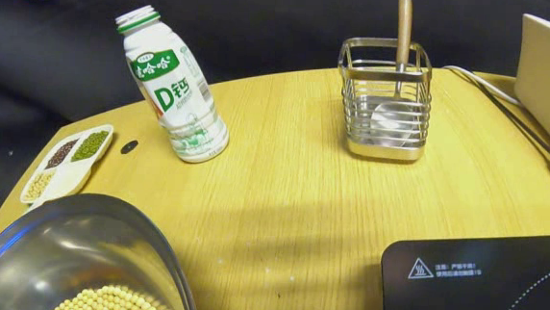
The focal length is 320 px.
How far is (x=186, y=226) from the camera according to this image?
10.51 inches

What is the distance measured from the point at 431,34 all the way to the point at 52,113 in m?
0.828

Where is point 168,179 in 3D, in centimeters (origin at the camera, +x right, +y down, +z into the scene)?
(-11.8, 2.8, 33.2)

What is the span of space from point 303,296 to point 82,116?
2.144ft

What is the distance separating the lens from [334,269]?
0.203 metres

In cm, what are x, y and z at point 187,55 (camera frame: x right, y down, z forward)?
(-8.0, -11.5, 28.1)

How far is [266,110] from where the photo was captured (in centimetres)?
40.5

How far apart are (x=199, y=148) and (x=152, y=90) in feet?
0.299

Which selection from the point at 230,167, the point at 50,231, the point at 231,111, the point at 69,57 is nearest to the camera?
the point at 50,231

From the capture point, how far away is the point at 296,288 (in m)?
0.196

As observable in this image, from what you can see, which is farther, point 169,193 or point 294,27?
point 294,27

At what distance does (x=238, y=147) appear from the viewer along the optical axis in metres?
0.348

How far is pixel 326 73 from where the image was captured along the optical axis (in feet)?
1.527

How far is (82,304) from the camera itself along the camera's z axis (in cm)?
18.0

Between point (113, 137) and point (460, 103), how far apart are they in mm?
515

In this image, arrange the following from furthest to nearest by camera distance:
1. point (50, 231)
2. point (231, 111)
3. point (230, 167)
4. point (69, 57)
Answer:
point (69, 57)
point (231, 111)
point (230, 167)
point (50, 231)

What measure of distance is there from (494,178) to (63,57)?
0.730 m

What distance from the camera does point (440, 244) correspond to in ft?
0.494

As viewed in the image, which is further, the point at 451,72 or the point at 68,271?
the point at 451,72

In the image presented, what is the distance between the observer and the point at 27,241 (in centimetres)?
17.5

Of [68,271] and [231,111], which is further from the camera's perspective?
[231,111]

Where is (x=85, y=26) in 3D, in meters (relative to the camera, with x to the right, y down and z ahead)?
(-0.348, -0.321, 0.479)

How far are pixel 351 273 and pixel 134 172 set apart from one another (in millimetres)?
294
